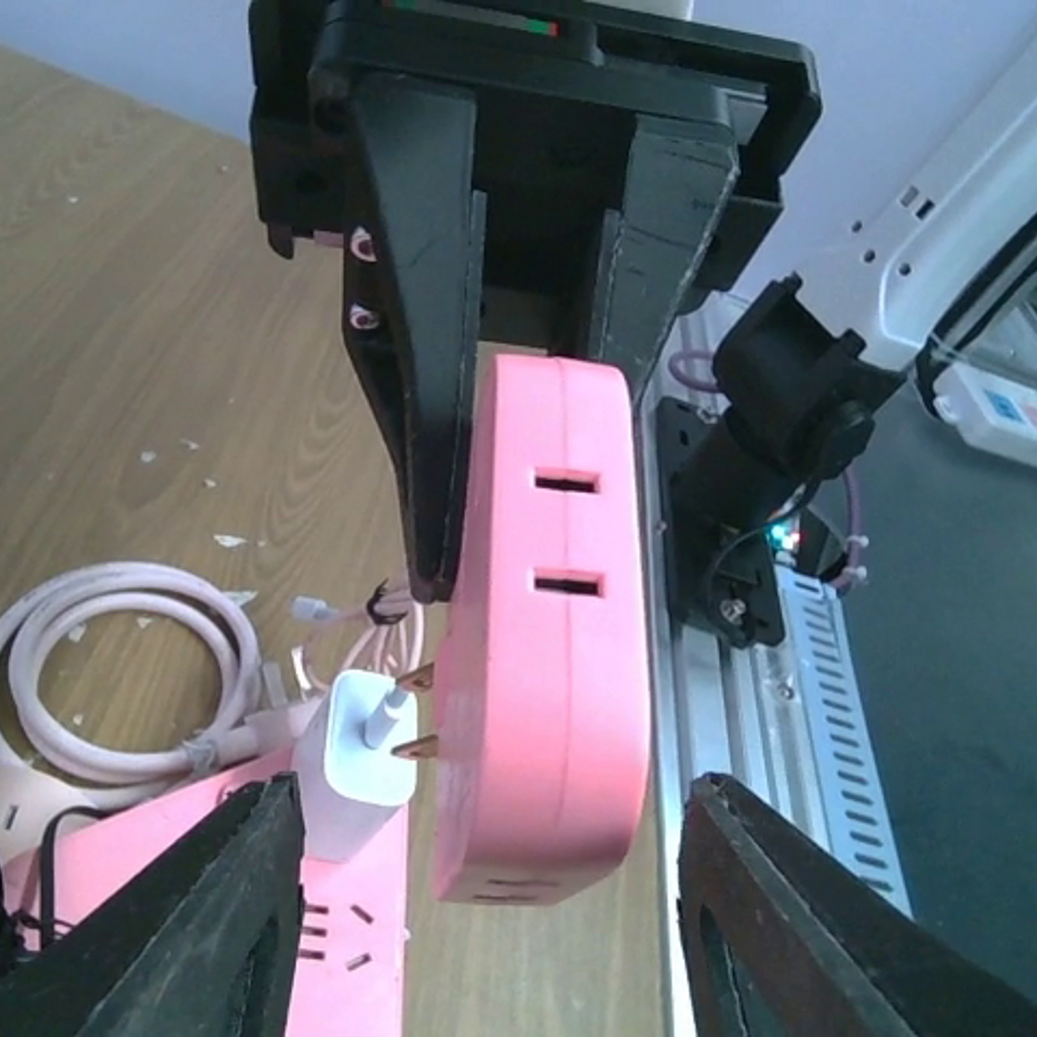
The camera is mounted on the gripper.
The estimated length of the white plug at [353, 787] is five centimetres.
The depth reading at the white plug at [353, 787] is twenty-three centimetres.
